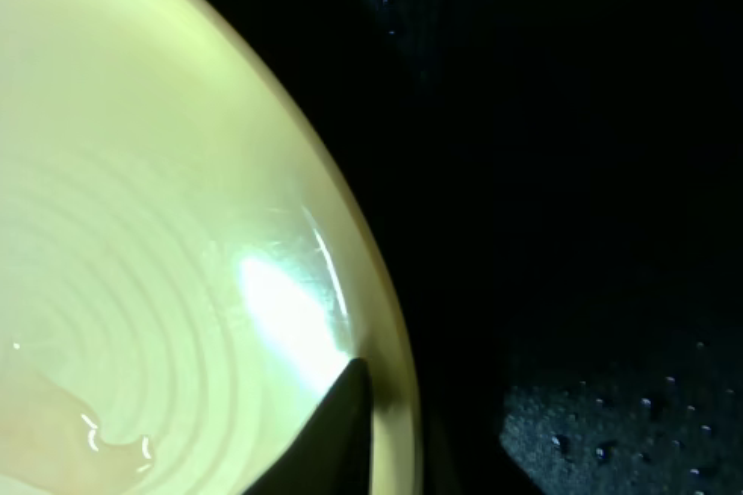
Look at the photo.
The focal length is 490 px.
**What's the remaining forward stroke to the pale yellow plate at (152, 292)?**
~0.4 inches

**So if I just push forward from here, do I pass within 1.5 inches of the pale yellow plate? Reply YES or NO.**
NO

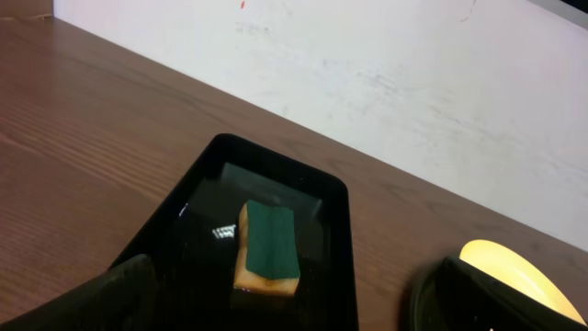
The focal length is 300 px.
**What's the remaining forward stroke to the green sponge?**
~5.2 inches

